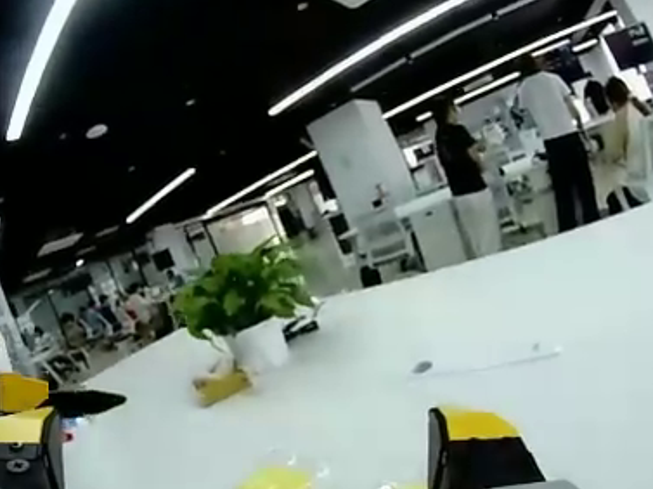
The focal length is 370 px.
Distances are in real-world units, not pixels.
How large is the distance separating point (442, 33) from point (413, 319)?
508.4 cm

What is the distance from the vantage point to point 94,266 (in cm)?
496.0

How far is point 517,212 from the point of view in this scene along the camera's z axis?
2.98 m

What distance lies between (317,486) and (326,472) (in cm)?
2.9

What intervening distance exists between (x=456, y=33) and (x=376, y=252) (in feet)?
11.68

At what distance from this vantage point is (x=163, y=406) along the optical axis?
2.817ft

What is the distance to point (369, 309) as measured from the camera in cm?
108.3

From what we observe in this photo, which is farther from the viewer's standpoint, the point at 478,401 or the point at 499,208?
the point at 499,208

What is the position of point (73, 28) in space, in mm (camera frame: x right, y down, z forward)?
(-1468, -1390, 1574)

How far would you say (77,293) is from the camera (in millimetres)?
4783

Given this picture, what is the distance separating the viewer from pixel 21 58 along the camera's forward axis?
1.48 meters

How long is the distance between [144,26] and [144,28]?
0.069 ft

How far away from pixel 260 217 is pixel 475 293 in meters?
4.95

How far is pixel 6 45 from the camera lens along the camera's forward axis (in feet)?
4.25

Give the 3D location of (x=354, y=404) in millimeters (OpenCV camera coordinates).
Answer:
(57, 272, 588)

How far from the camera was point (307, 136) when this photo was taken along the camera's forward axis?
5655mm

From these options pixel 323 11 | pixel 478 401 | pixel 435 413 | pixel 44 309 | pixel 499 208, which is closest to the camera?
pixel 435 413

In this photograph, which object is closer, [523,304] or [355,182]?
[523,304]

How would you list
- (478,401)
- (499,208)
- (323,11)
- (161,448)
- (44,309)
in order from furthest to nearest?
(44,309) → (499,208) → (323,11) → (161,448) → (478,401)

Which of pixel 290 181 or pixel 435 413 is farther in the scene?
pixel 290 181

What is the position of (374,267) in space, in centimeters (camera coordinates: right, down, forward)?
(52.6, 24.6, 391.9)

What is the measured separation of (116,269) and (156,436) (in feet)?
17.32

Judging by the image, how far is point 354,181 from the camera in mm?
5503
